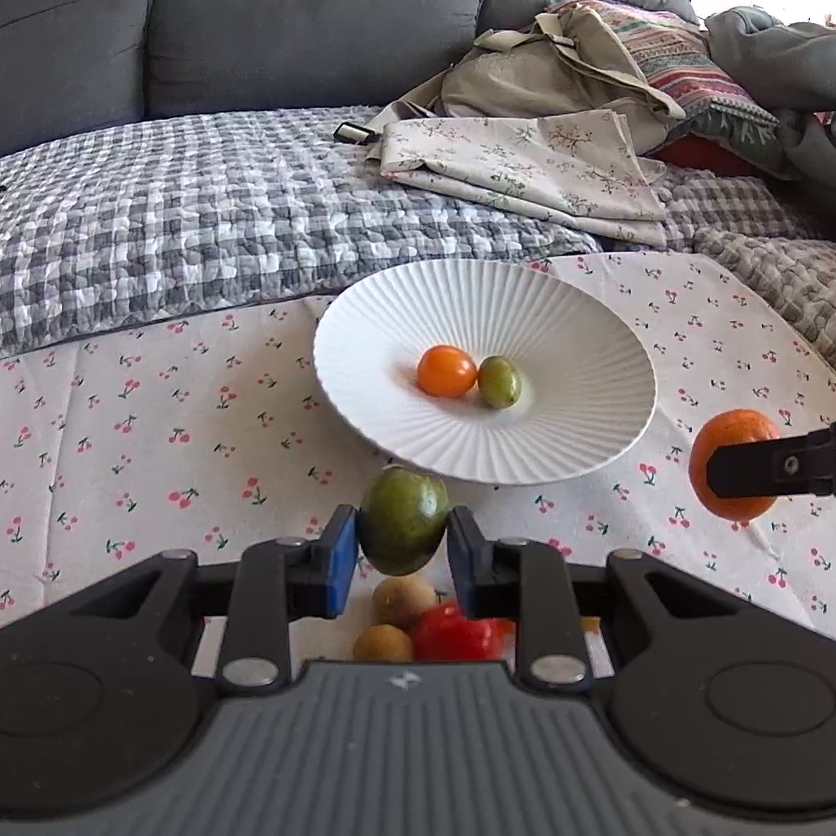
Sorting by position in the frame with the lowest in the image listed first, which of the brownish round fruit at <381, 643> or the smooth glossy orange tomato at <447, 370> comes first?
The brownish round fruit.
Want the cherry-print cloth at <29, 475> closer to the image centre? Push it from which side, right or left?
Left.
